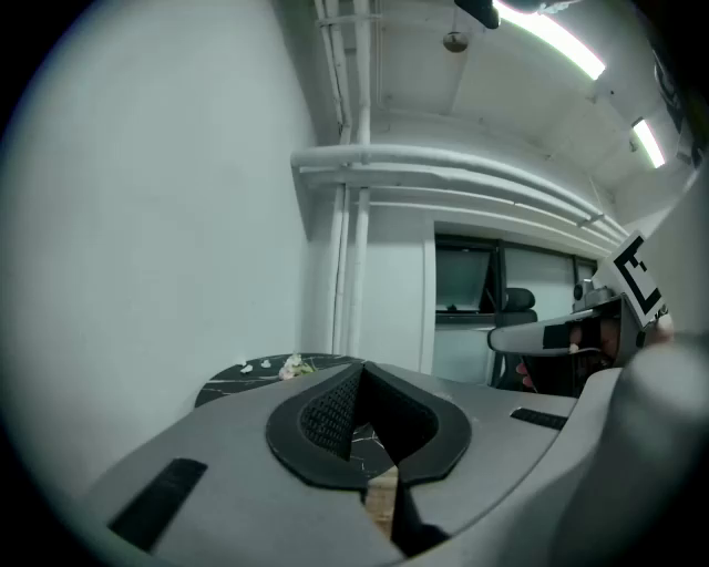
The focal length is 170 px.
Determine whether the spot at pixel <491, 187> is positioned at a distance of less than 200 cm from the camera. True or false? true
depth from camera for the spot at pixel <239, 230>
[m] It's about 0.659 m away.
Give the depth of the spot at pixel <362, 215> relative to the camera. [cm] 124.1 cm.
